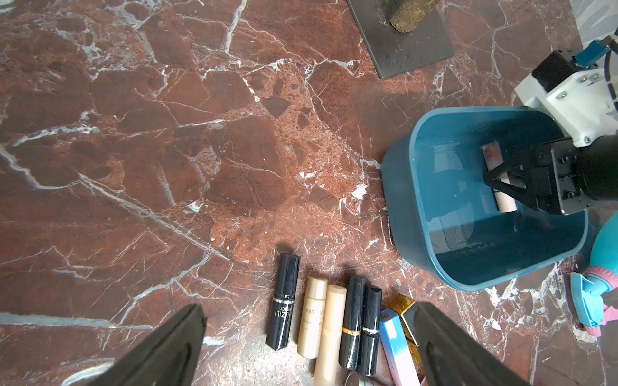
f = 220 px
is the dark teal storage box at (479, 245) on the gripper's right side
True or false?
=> True
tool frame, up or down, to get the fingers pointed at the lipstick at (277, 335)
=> In the end effector's frame, the vertical direction toward the lipstick at (277, 335) is down.
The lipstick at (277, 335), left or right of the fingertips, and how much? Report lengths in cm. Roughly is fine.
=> I'd say 3 cm left.
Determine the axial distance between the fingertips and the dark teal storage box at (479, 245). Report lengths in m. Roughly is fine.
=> Roughly 0.16 m.
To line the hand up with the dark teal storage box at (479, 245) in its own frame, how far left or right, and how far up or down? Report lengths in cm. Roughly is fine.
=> It's 23 cm right and 10 cm down in the gripper's frame.
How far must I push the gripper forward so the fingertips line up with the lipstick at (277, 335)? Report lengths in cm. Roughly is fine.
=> I'd say 5 cm.
